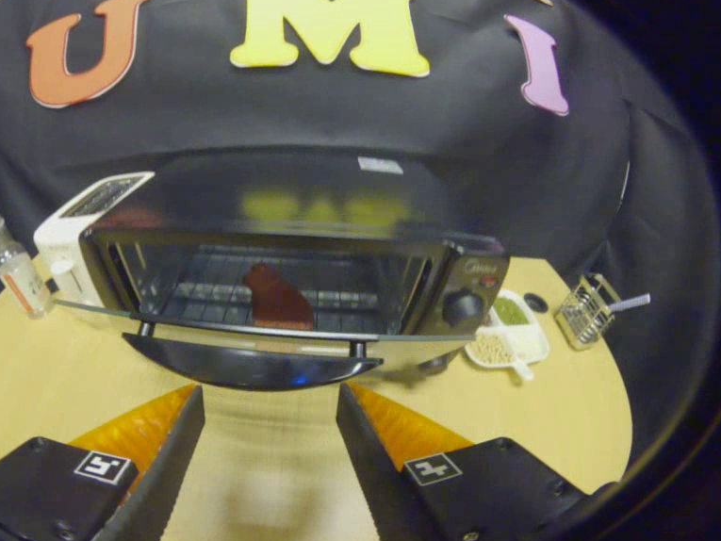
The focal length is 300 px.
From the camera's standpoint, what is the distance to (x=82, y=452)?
44 mm

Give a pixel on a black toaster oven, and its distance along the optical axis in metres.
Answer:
(286, 248), 0.194 metres

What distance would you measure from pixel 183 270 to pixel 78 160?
40.8 cm

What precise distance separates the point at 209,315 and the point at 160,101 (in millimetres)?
450

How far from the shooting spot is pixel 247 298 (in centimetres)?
33.0

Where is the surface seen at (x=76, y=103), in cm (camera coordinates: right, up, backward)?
(-50.2, 39.1, -29.0)

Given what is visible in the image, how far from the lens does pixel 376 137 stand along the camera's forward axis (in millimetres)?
504

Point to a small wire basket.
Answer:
(582,311)

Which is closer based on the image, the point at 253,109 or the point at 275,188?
the point at 275,188

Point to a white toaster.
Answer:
(79,230)

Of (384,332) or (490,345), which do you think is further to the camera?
(490,345)

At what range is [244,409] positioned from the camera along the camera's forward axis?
0.26 meters

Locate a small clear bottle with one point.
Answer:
[19,272]

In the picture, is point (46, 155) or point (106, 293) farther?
point (46, 155)

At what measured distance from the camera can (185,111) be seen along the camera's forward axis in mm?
396

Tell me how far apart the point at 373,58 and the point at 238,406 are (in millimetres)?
637

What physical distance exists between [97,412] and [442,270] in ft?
1.21

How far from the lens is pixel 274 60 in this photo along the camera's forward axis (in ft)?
1.27

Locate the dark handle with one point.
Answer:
[254,369]

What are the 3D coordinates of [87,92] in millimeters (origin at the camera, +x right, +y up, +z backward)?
(-472, 407, -288)

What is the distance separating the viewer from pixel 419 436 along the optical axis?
99mm

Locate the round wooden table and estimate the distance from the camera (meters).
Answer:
(41, 381), 0.183 meters

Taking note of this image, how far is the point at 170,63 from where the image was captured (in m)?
0.33
